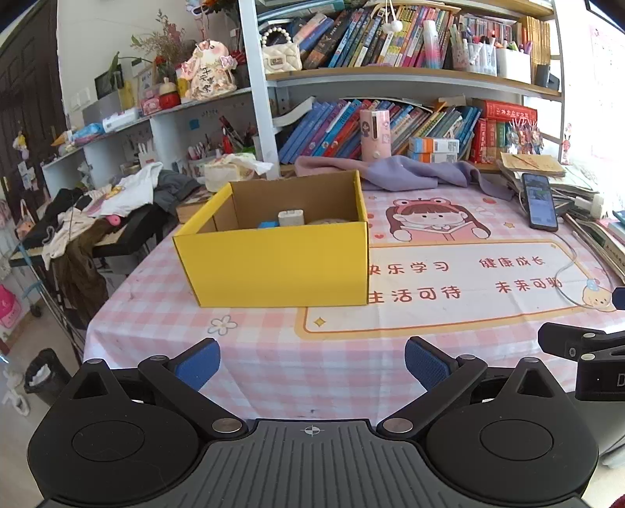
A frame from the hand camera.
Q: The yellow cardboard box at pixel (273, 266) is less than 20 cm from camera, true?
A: No.
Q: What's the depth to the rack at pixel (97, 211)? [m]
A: 0.702 m.
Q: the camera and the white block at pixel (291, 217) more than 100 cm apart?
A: No.
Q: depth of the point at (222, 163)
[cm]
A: 63.0 cm.
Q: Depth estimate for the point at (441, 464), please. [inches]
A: 1.8 in.
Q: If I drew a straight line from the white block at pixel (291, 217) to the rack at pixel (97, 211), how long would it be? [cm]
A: 66.2 cm.
